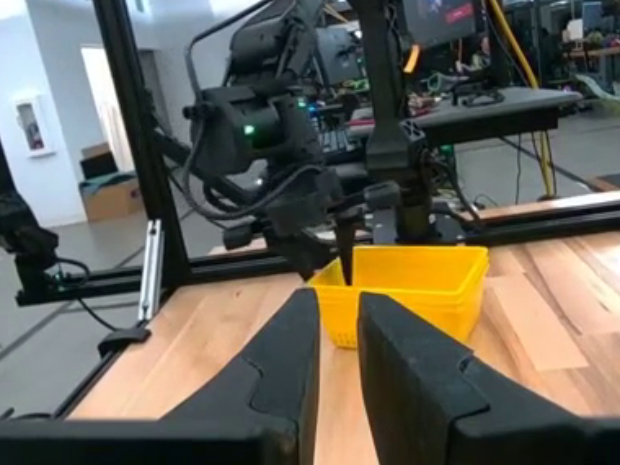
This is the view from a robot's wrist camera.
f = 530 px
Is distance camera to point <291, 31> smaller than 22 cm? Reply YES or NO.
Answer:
NO
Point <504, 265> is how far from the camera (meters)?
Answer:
Roughly 0.681 m.
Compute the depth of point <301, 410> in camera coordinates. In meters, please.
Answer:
About 0.064 m from the camera.
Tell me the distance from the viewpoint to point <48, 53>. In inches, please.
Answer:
It's about 197.7 in away.
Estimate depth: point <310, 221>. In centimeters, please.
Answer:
Looks like 48.7 cm.
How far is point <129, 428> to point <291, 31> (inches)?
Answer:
My estimate is 19.6 in.
